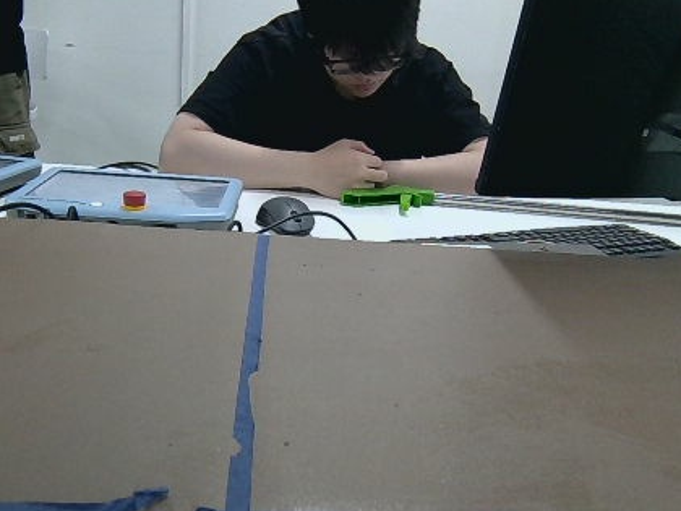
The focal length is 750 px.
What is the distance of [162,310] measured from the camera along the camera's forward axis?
49.3 cm

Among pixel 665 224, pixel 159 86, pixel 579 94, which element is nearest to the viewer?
pixel 579 94

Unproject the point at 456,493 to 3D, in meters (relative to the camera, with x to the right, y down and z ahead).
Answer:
(0.052, 0.106, 0.331)

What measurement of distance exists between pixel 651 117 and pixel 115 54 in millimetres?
2025

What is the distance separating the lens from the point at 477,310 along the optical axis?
1.795ft

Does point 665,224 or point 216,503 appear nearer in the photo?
point 216,503

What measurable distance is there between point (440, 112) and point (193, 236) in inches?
32.40

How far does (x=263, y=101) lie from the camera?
1.320 meters

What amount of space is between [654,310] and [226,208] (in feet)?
1.940

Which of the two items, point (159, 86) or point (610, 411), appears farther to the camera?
point (159, 86)

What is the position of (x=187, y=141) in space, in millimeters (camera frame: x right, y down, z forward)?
(-257, -190, 1260)

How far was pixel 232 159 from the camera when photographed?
1.214 meters

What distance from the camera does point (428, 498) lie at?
1.066 ft

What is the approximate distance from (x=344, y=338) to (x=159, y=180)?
727 millimetres

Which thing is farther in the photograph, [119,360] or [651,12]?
[651,12]

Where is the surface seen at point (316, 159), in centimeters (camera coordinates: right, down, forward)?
(-3.8, -15.3, 121.2)

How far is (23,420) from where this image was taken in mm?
351

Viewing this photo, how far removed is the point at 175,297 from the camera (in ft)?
1.695

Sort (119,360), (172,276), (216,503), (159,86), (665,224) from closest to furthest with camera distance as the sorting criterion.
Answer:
(216,503) < (119,360) < (172,276) < (665,224) < (159,86)

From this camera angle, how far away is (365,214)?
117.3cm

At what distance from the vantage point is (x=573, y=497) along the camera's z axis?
33.7cm

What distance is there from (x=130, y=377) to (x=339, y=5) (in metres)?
0.867

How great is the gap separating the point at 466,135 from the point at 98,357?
1050 millimetres
